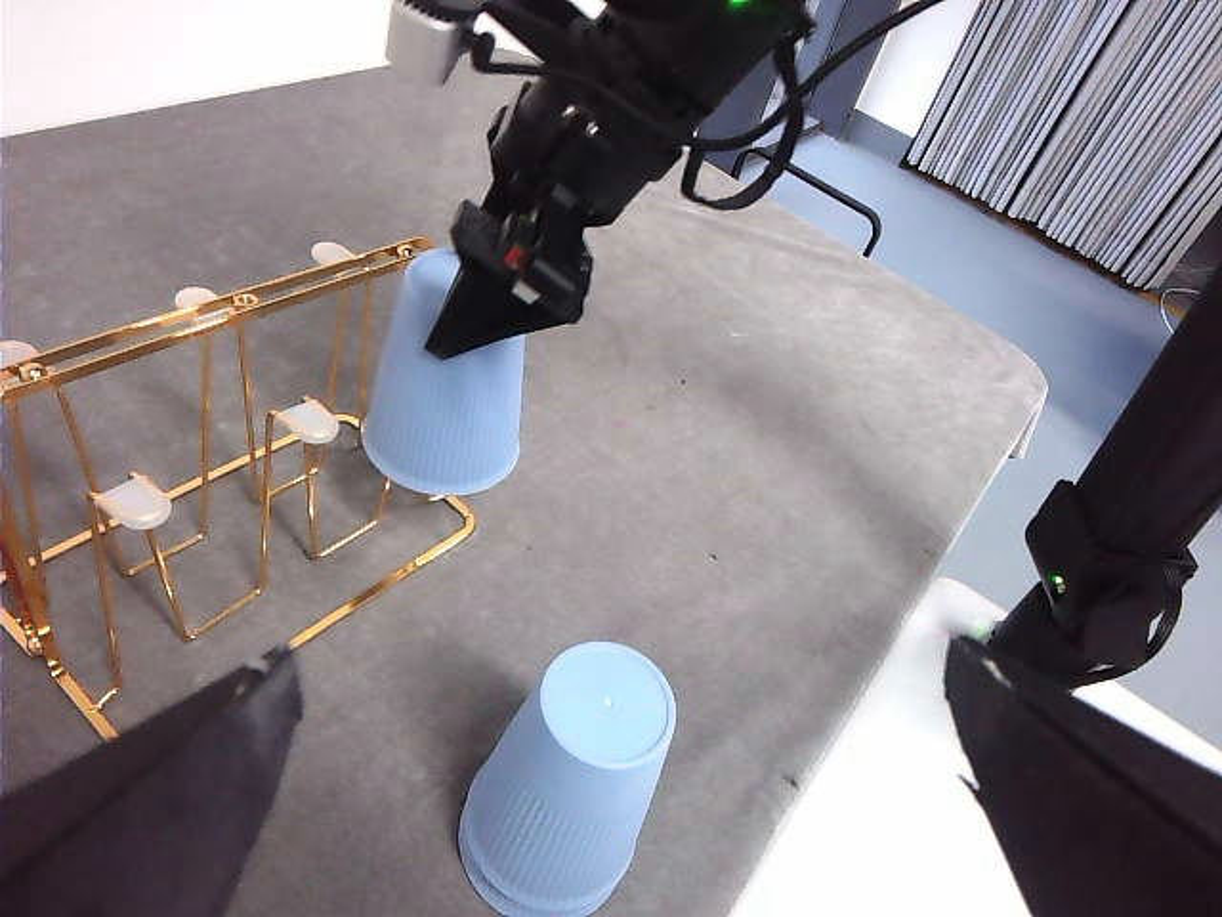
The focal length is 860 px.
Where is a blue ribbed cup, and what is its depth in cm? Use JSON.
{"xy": [443, 419], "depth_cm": 43.2}
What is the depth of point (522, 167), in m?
0.375
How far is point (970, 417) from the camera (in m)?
0.815
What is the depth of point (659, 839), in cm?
44.5
